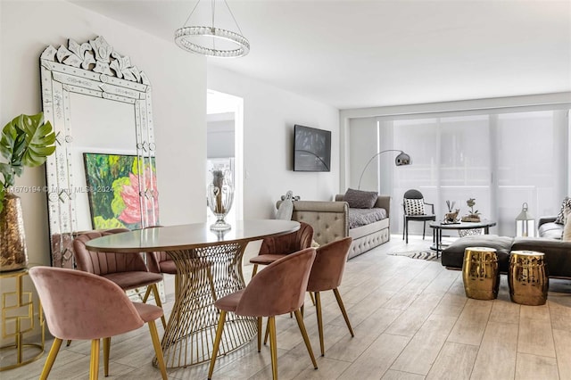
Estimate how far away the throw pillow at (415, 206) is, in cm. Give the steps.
Endpoints: (403, 205), (425, 205)
Real span ~ 38.8 cm
Span in pixels = 425 - 403 = 22 px
Focal length ~ 450 px
Distance from the camera = focal length * real span / span in pixels = 450 * 38.8 / 22 = 793.6 cm
